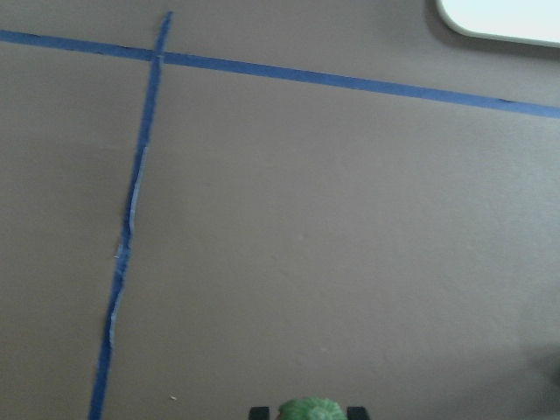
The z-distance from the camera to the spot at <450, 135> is 0.35 m.
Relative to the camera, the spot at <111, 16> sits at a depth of 0.34 m.
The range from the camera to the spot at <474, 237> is 0.35 m.
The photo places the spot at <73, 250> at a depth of 0.32 m.
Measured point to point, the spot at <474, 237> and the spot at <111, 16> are 0.36 m apart.
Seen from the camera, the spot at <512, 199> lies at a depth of 0.35 m.
